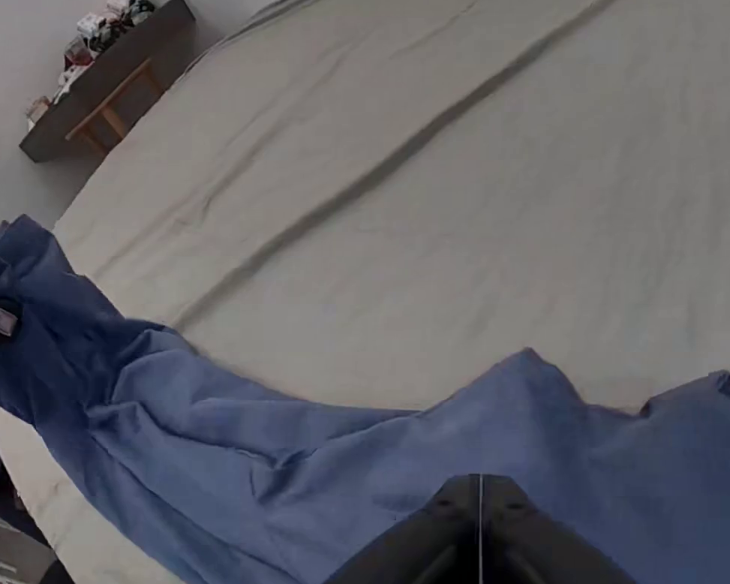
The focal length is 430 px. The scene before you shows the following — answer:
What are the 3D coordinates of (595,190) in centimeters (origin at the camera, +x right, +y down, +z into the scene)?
(14.9, -7.0, 24.7)

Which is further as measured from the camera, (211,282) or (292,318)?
(211,282)

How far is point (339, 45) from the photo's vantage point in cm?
62.4

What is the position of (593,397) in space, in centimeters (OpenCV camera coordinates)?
(10.8, 5.2, 18.0)

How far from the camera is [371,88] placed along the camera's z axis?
1.526ft

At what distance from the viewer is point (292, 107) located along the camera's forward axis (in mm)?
533

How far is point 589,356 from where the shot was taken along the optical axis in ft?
0.63

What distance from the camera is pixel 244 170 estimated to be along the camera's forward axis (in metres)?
0.48

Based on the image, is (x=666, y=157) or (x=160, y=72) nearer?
(x=666, y=157)

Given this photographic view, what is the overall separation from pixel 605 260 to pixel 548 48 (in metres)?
0.29

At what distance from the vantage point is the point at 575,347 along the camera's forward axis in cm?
19.8

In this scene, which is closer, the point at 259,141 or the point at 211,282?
the point at 211,282

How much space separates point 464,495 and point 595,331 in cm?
14.5

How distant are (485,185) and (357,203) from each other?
10.5cm

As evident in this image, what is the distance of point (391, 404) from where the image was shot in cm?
23.0

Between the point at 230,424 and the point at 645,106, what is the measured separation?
1.247 feet

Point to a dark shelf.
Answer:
(112, 80)

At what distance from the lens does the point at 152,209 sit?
22.29 inches
